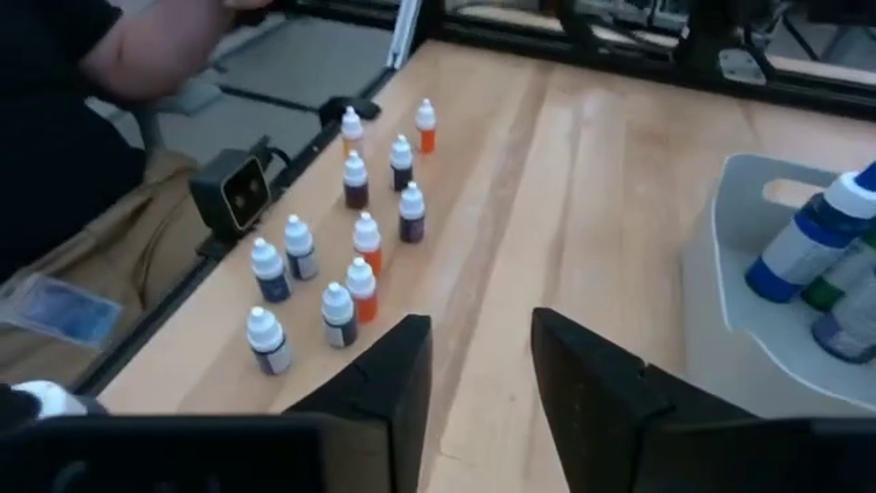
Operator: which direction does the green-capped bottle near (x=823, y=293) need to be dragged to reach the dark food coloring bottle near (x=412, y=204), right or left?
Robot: left
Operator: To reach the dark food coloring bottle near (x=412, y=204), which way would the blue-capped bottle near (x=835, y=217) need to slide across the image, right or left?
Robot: left
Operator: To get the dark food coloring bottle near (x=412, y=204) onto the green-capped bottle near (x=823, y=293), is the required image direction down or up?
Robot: down
